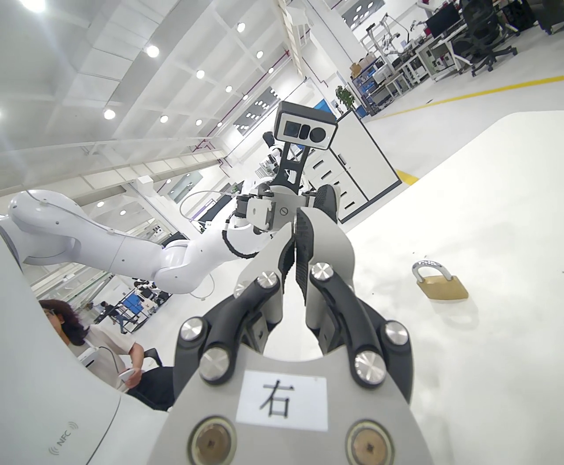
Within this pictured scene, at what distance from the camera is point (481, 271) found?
0.240 m

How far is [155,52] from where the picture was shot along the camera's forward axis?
3.084 meters

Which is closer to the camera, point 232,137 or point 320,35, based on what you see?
point 320,35

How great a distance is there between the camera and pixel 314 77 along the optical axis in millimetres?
5513

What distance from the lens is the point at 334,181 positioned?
2001 millimetres

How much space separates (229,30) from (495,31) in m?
4.266

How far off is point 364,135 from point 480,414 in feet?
6.358

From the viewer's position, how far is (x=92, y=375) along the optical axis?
285mm

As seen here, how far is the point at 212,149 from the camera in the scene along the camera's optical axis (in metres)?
5.862

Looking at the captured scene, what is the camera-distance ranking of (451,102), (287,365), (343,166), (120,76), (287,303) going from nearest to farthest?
(287,365), (287,303), (343,166), (451,102), (120,76)

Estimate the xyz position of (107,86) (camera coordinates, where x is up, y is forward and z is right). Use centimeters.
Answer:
(208.9, 299.4, -291.6)

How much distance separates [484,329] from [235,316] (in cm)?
25.1

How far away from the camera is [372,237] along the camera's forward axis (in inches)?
18.07

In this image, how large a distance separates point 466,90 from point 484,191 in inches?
139.64

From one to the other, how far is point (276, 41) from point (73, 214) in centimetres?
640.4

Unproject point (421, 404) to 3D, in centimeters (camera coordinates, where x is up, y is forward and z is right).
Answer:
(-17.4, 18.5, 11.9)

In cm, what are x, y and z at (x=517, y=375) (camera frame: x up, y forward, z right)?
(-12.6, 15.1, 17.8)

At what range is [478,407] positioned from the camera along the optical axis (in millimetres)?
155

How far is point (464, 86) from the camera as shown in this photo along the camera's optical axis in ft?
9.396

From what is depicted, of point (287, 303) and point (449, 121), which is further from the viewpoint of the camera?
point (449, 121)

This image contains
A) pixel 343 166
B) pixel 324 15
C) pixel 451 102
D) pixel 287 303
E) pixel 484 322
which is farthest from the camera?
pixel 324 15

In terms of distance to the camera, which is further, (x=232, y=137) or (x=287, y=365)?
(x=232, y=137)

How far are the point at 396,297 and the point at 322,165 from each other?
5.749 feet
